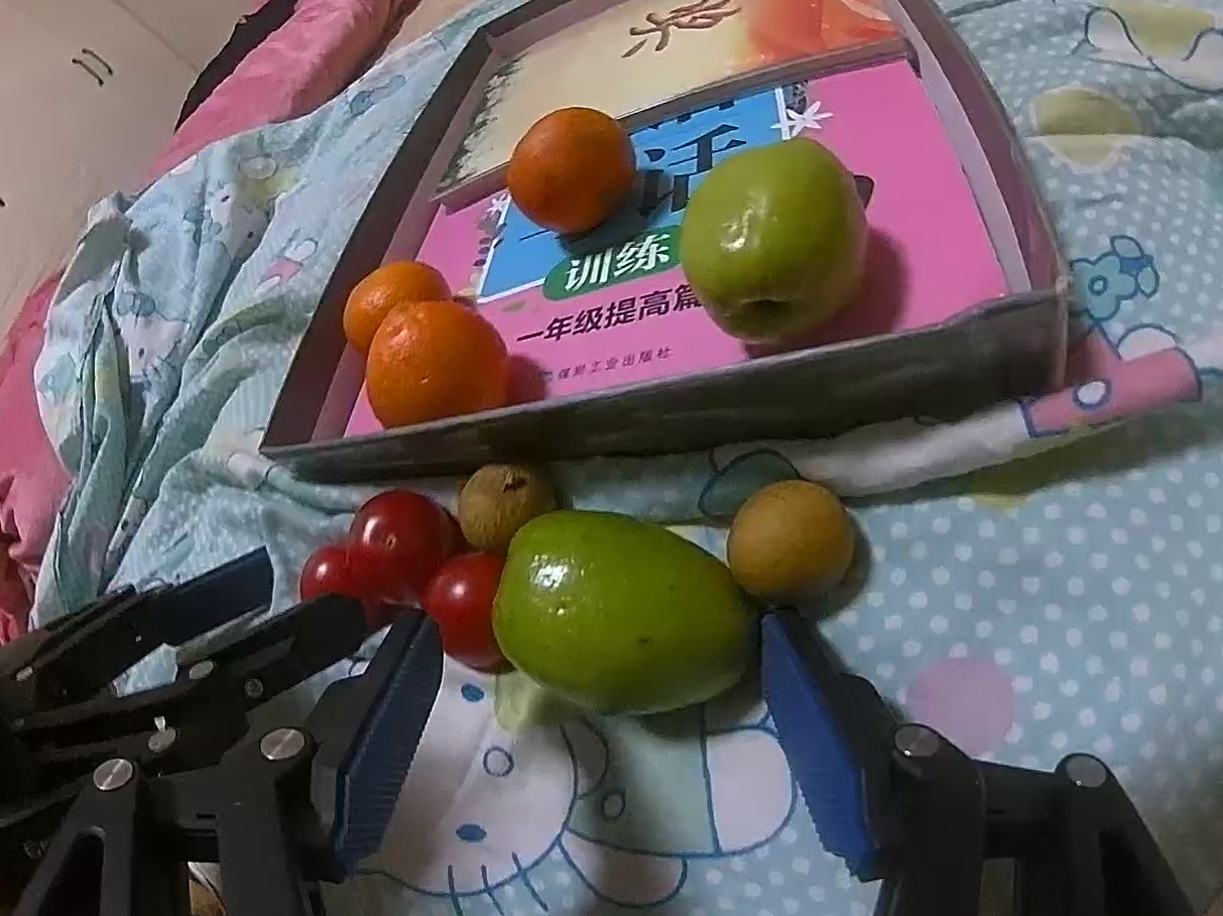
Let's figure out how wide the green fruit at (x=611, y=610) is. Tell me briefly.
The green fruit at (x=611, y=610): about 50 mm.
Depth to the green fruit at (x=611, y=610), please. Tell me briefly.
About 107 mm from the camera.
